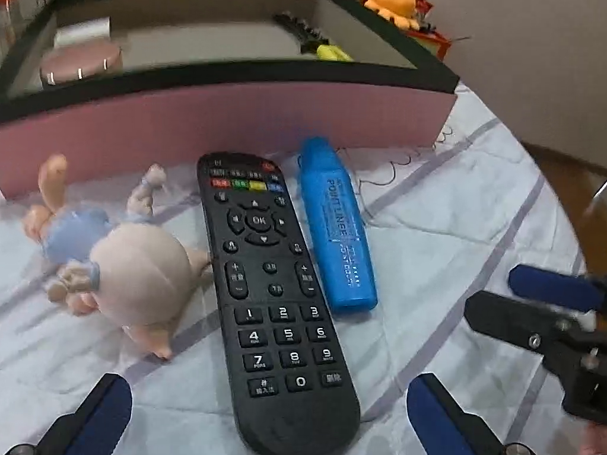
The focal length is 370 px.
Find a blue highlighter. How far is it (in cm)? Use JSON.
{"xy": [334, 223], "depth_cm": 16.4}
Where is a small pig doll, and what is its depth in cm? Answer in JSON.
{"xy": [119, 255], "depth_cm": 11.9}
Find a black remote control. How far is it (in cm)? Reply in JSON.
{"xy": [277, 310], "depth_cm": 13.4}
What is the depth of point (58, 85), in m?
0.131
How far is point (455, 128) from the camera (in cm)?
25.4
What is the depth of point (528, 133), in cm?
154.2
